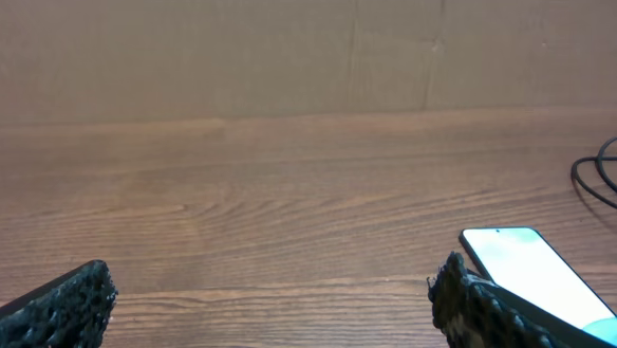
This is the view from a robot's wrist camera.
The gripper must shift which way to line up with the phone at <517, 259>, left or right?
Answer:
Right.
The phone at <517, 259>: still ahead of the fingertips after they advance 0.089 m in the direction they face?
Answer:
Yes.
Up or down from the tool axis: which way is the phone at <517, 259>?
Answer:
Down.
